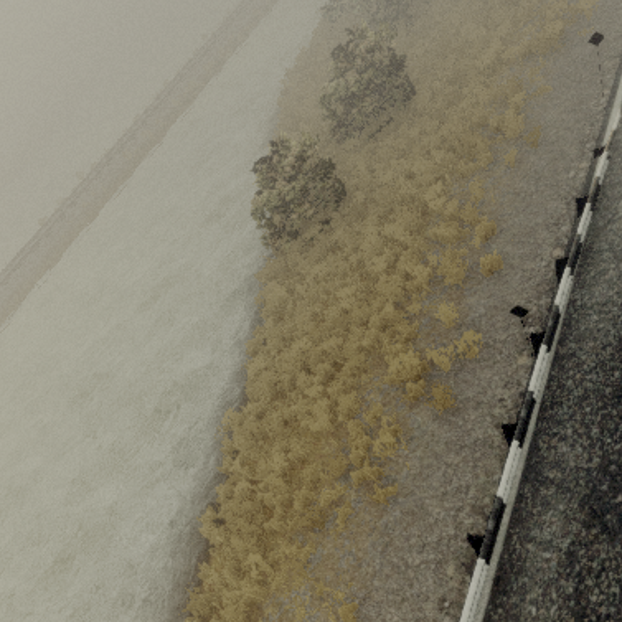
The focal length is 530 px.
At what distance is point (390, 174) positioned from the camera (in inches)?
694

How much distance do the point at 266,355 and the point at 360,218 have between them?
534 centimetres

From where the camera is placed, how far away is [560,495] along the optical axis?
8.30 m

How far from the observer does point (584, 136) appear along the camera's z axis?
48.7 feet

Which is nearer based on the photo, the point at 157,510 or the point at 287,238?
the point at 157,510

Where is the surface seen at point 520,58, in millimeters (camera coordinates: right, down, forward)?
(6394, -7679, 18901)

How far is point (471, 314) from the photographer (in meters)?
12.2

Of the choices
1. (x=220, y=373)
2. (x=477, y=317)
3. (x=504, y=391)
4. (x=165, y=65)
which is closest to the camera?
(x=504, y=391)

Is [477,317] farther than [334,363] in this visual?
No

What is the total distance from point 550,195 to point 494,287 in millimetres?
3009

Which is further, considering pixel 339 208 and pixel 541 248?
pixel 339 208

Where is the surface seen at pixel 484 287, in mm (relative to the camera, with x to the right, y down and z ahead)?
(3823, -424, 12631)

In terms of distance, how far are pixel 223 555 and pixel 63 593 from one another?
538 cm

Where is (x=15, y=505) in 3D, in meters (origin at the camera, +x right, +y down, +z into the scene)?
(-10.05, 6.56, 16.19)

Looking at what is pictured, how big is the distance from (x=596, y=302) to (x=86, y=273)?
80.9ft

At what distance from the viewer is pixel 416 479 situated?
32.1 ft

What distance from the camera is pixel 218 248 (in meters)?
21.8

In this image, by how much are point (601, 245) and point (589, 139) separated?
4.15m

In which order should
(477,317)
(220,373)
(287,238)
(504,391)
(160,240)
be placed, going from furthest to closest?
(160,240), (287,238), (220,373), (477,317), (504,391)

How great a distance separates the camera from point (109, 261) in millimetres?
27397

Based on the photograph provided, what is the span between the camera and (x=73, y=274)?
2894 centimetres
